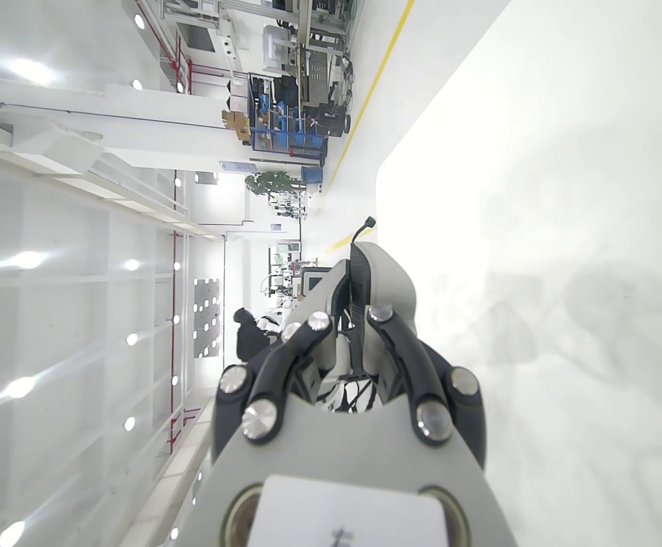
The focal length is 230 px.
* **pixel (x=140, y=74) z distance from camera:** 473 centimetres
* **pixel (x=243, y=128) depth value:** 436 centimetres
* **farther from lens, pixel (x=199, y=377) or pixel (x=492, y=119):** Pixel (x=199, y=377)
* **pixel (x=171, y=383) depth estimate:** 577 centimetres
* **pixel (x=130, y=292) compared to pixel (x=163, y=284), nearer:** Pixel (x=130, y=292)
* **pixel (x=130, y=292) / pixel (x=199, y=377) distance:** 308 centimetres
